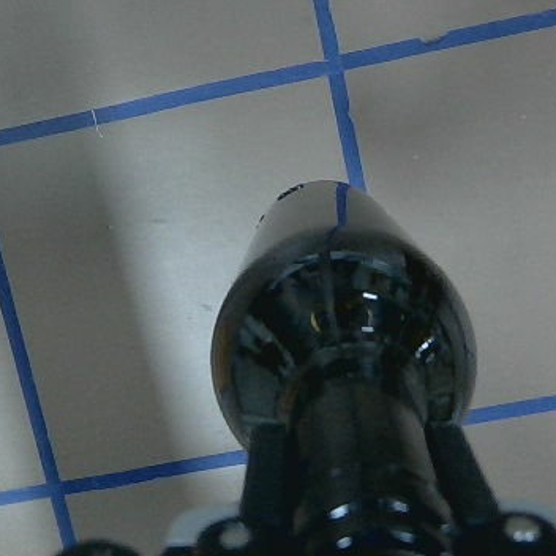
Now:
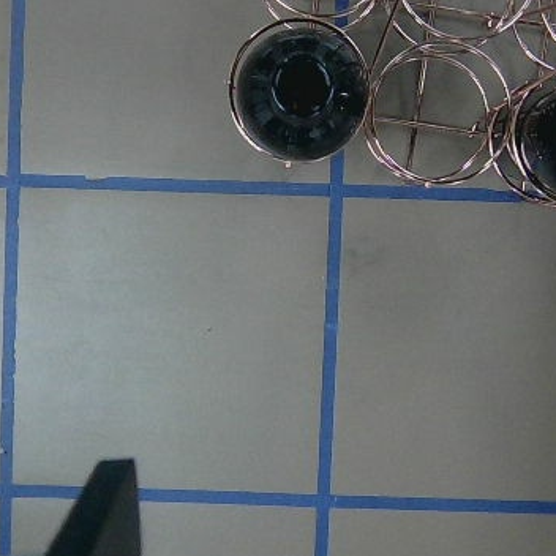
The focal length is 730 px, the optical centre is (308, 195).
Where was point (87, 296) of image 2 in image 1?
[453, 181]
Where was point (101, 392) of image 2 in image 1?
[494, 291]
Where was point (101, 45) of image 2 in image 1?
out of view
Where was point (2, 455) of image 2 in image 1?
hidden
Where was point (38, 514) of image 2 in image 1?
hidden
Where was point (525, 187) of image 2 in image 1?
out of view
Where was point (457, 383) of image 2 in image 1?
out of view
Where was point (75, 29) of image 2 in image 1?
out of view
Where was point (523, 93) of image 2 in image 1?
out of view
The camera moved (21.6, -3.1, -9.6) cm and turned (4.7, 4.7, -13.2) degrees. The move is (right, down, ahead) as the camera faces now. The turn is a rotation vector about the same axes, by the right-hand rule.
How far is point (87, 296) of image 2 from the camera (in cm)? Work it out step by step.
Match in image 1: (453, 181)
Lens distortion: small
Without the rotation = (453, 181) rotated by (-4.7, -4.7, 13.2) degrees = (385, 267)
Shift in x = 385 - 87 = 298 px
Pixels from centre = 385 - 308 = 77 px
Depth = (focal length × move right - pixels from centre × move ahead) / shift = (730 × 21.6 - 77 × (-9.6)) / 298 = (15768 - (-739.2)) / 298 = 16507.2 / 298 = 55.4 cm
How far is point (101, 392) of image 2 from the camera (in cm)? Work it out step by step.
Match in image 1: (494, 291)
Lens distortion: small
Without the rotation = (494, 291) rotated by (-4.7, -4.7, 13.2) degrees = (401, 384)
Shift in x = 401 - 101 = 300 px
Pixels from centre = 401 - 308 = 93 px
Depth = (focal length × move right - pixels from centre × move ahead) / shift = (730 × 21.6 - 93 × (-9.6)) / 300 = (15768 - (-892.8)) / 300 = 16660.8 / 300 = 55.5 cm
